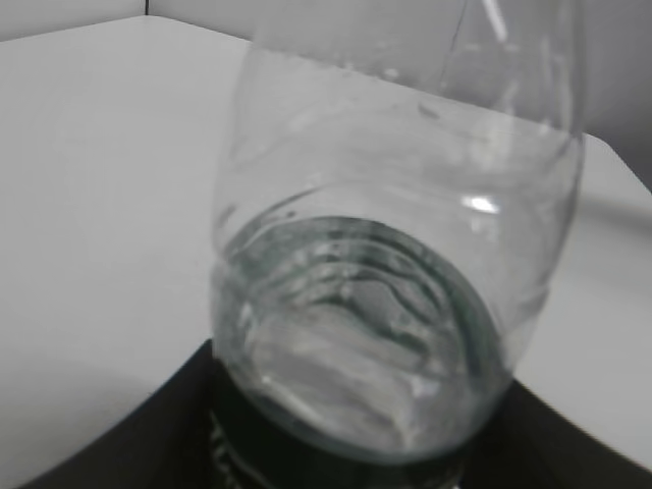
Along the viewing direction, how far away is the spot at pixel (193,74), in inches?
roughly 18.3 inches
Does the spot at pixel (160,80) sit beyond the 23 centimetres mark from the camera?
yes
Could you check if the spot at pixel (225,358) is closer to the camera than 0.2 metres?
yes
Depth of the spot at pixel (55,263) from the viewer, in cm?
roughly 20.6 centimetres
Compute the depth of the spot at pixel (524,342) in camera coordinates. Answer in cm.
roughly 23.4 centimetres
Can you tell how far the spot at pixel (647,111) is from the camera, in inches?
roughly 22.0 inches
